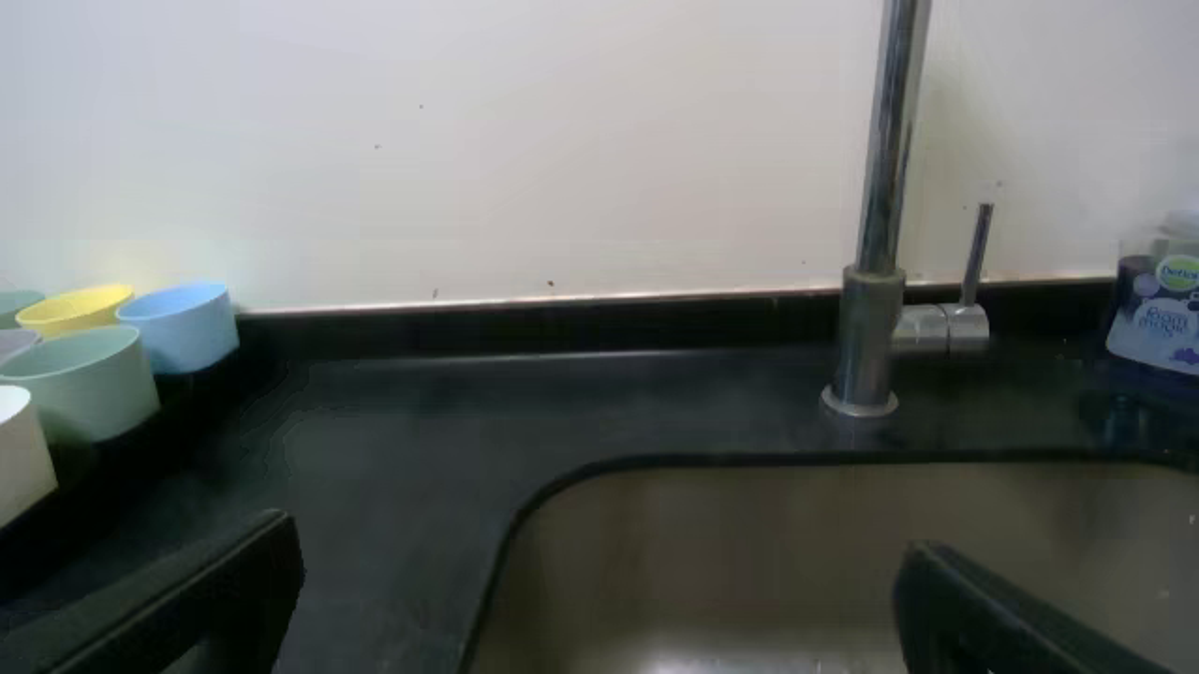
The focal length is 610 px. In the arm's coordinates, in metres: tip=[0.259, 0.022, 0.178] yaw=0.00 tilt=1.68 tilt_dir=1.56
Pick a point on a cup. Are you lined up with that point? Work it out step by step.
Cup: at (85, 375)
Going straight down, the gripper lands: below the picture
Offset right in the picture ≈ -0.337 m
Offset up in the picture ≈ 0.219 m
Picture right, in the arm's axes = (cos(yaw), sin(yaw)) = (cos(0.00), sin(0.00)) = (1.000, 0.000)
Picture up, in the arm's axes = (-sin(yaw), cos(yaw)) = (0.000, 1.000)
Move = offset right · picture right + offset up · picture up = -0.337 · (1.000, 0.000) + 0.219 · (0.000, 1.000) = (-0.337, 0.219) m
Target = tip + move = (0.259, 0.022) + (-0.337, 0.219) = (-0.078, 0.241) m
Distance to move = √((-0.337)² + 0.219²) = 0.402 m
Lined up (within 0.02 m)? 0.402 ≥ 0.02, so no
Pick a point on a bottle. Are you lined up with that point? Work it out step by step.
Bottle: at (1154, 317)
Going straight down, the gripper lands: below the picture
Offset right in the picture ≈ 0.293 m
Offset up in the picture ≈ 0.266 m
Picture right, in the arm's axes = (cos(yaw), sin(yaw)) = (cos(0.00), sin(0.00)) = (1.000, 0.000)
Picture up, in the arm's axes = (-sin(yaw), cos(yaw)) = (0.000, 1.000)
Move = offset right · picture right + offset up · picture up = 0.293 · (1.000, 0.000) + 0.266 · (0.000, 1.000) = (0.293, 0.266) m
Target = tip + move = (0.259, 0.022) + (0.293, 0.266) = (0.552, 0.288) m
Distance to move = √(0.293² + 0.266²) = 0.396 m
Lined up (within 0.02 m)? 0.396 ≥ 0.02, so no
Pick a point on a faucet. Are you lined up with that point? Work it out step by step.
Faucet: at (885, 328)
Going straight down, the gripper lands: below the picture
Offset right in the picture ≈ 0.130 m
Offset up in the picture ≈ 0.236 m
Picture right, in the arm's axes = (cos(yaw), sin(yaw)) = (cos(0.00), sin(0.00)) = (1.000, 0.000)
Picture up, in the arm's axes = (-sin(yaw), cos(yaw)) = (0.000, 1.000)
Move = offset right · picture right + offset up · picture up = 0.130 · (1.000, 0.000) + 0.236 · (0.000, 1.000) = (0.130, 0.236) m
Target = tip + move = (0.259, 0.022) + (0.130, 0.236) = (0.389, 0.258) m
Distance to move = √(0.130² + 0.236²) = 0.269 m
Lined up (within 0.02 m)? 0.269 ≥ 0.02, so no
